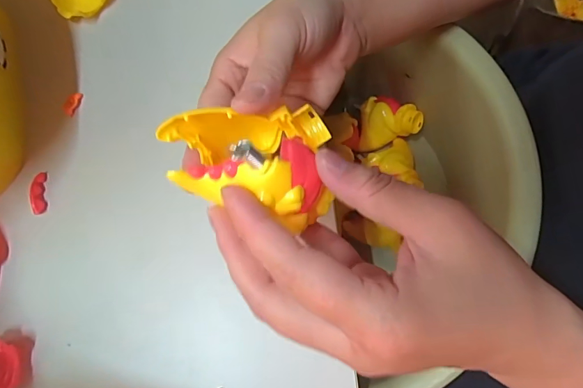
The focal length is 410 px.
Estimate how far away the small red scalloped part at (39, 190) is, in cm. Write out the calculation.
Opposite edges: (39, 172), (39, 214)
Real size: about 3.0 cm
Size in pixels = 214 - 172 = 42 px
Distance = focal length * real size / size in pixels = 410 * 3.0 / 42 = 29.3 cm
